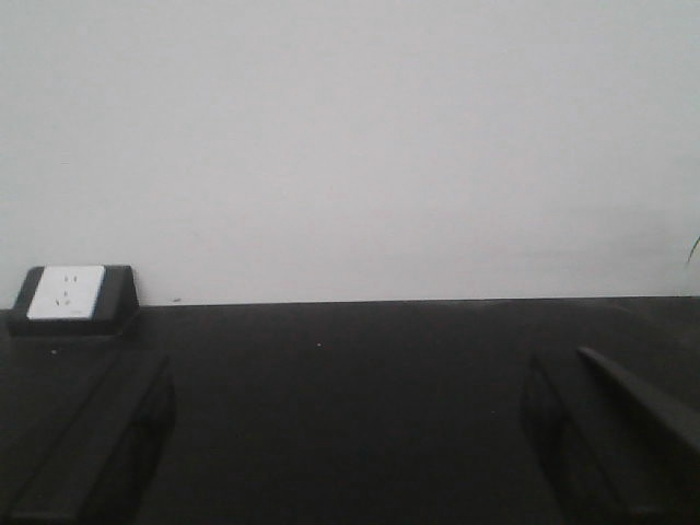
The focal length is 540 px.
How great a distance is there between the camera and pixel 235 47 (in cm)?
71.0

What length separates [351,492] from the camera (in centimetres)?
47.6

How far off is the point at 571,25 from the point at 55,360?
31.11 inches

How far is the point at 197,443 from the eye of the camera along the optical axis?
53.6 centimetres

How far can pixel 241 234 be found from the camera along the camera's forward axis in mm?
797

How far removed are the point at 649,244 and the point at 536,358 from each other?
0.838 m

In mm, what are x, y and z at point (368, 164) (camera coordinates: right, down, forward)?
(26, -114, 766)

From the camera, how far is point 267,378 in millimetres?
641

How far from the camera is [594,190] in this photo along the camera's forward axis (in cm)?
79.6

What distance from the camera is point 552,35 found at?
715 mm

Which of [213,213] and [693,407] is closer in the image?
[693,407]

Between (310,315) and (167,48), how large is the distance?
411mm

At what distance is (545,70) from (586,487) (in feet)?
2.414

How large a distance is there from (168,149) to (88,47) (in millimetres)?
158

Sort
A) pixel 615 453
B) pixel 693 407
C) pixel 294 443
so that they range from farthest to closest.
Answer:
1. pixel 693 407
2. pixel 294 443
3. pixel 615 453

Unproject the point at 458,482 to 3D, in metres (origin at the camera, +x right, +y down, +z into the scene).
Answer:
(0.097, 0.214, 0.487)

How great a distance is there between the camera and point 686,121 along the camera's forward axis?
0.762 metres

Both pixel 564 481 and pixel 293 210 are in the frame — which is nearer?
pixel 564 481

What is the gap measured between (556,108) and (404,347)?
388 millimetres

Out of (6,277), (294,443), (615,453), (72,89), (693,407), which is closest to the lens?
(615,453)

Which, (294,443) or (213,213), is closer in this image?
(294,443)

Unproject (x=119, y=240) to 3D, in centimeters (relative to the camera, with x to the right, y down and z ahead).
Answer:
(-33.6, -0.6, 79.3)

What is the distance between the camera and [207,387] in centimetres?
62.5
